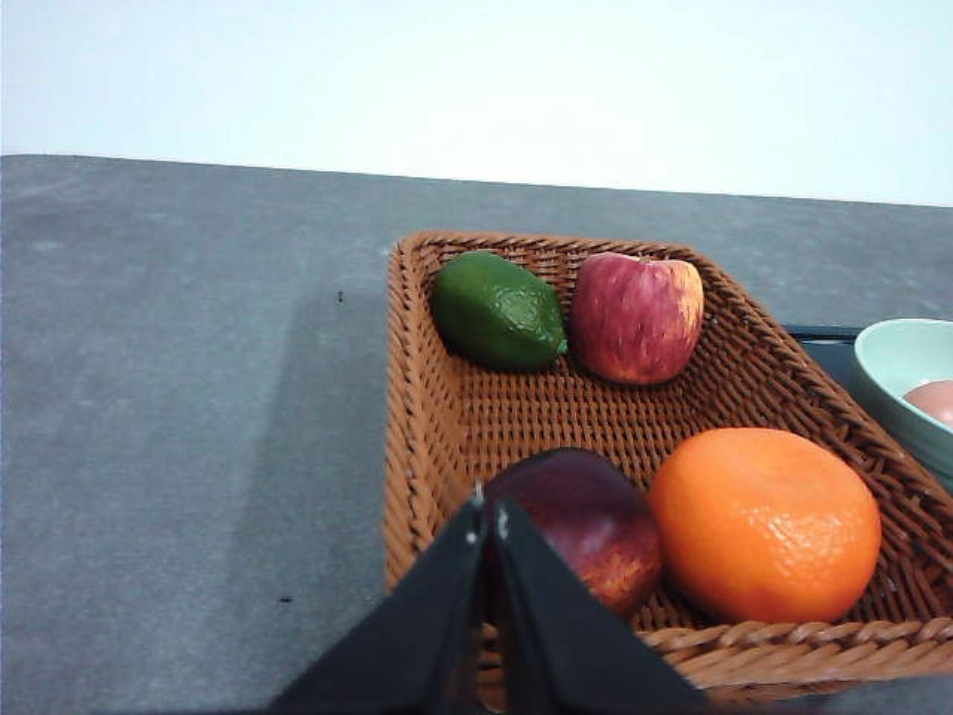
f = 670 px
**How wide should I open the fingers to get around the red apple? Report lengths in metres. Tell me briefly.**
Roughly 0.068 metres.

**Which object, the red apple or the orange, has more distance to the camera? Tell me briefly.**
The red apple is further away.

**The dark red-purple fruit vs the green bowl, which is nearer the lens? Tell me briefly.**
The dark red-purple fruit, by the look of it.

